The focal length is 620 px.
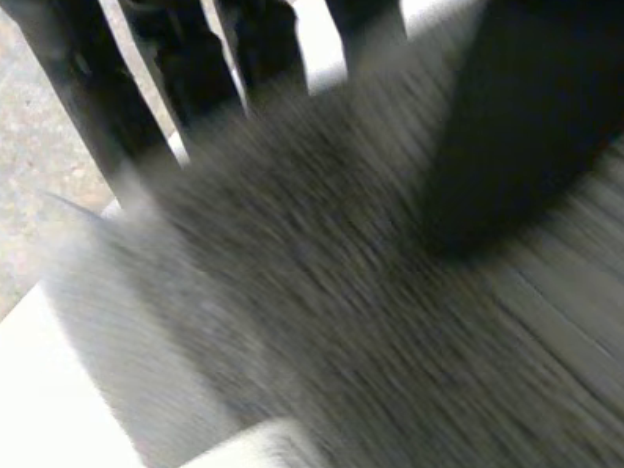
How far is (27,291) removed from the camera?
21.48 inches

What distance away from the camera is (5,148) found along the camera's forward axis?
1.658 feet

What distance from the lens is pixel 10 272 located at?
0.537 meters

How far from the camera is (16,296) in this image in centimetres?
54.4

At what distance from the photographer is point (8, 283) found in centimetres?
54.0

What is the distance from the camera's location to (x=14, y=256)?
53.4 cm

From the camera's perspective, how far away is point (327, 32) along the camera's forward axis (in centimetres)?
45.4

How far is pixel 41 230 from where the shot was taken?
0.535m
